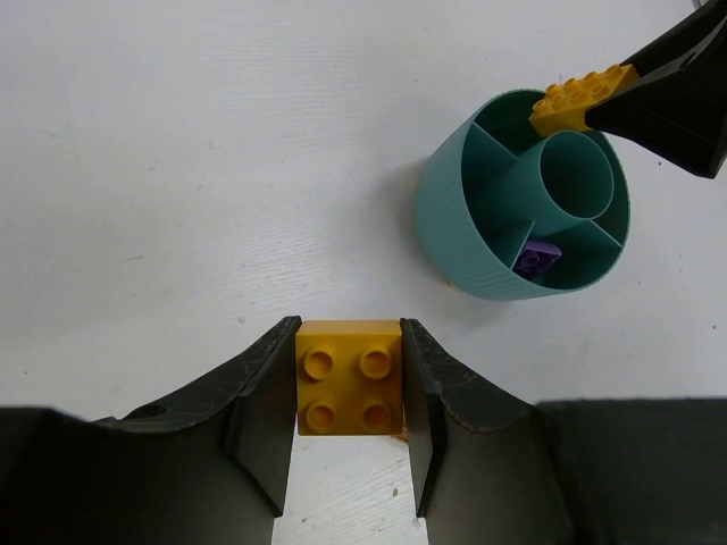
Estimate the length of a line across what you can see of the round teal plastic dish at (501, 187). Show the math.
Actual size ≈ 14.8 cm
Edge pixels: (452, 134), (597, 280)
Size in the image = √((597 − 452)² + (280 − 134)²) = 206 px
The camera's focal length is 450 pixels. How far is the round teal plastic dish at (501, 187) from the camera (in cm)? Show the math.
Depth = focal length × actual size ÷ size in the image = 450 × 14.8 ÷ 206 = 32.3 cm
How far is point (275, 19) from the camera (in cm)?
36.4
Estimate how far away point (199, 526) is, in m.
0.066
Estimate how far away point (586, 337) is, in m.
0.422
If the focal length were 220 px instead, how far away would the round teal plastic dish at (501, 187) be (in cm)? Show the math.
Depth = focal length × actual size ÷ size in the image = 220 × 14.8 ÷ 206 = 15.8 cm
